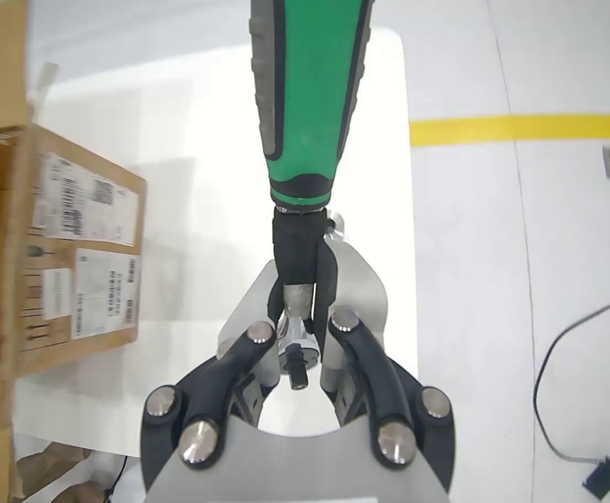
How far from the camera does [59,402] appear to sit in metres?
0.379

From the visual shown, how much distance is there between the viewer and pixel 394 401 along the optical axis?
64mm

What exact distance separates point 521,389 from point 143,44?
6.350 feet

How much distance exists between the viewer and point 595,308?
778 millimetres

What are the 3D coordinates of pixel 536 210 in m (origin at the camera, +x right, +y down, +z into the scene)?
(0.767, -0.129, 0.838)

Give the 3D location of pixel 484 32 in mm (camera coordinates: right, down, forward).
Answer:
(691, -842, 937)

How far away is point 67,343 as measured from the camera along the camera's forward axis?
0.271 metres

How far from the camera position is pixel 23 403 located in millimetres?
385

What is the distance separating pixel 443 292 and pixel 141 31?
5.392ft

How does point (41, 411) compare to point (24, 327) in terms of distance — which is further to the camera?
point (41, 411)

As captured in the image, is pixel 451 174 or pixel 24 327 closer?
pixel 24 327

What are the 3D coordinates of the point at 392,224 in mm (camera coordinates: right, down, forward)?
(109, -30, 337)

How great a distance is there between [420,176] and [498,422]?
80.3cm

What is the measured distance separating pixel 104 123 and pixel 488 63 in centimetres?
123.1

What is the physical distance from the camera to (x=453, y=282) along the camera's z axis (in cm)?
83.7

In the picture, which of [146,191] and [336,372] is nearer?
[336,372]

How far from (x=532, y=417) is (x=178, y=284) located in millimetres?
1056

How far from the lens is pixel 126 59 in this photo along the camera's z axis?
110.5cm

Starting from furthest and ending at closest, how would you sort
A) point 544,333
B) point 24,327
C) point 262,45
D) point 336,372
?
1. point 544,333
2. point 24,327
3. point 336,372
4. point 262,45

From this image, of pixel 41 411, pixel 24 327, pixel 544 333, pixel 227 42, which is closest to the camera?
pixel 24 327

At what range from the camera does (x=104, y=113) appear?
0.404 metres

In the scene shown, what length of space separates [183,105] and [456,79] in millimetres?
1004

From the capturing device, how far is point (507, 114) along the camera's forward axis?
0.892 m
